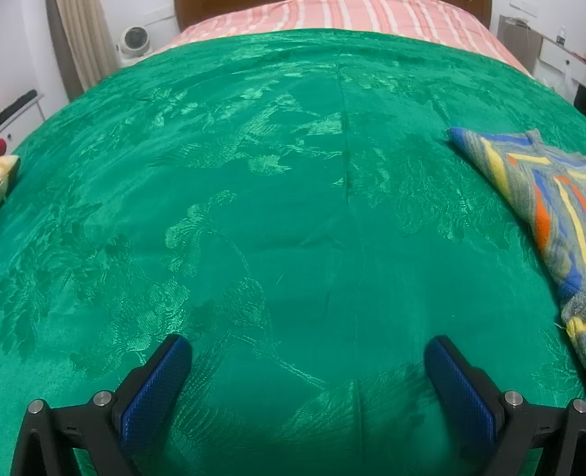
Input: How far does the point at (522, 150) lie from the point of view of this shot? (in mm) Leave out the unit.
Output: 189
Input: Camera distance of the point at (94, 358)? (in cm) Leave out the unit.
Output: 9.4
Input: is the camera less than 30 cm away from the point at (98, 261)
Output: yes
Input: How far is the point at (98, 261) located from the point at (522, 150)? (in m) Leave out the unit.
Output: 0.349
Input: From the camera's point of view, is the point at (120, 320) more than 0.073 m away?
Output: yes
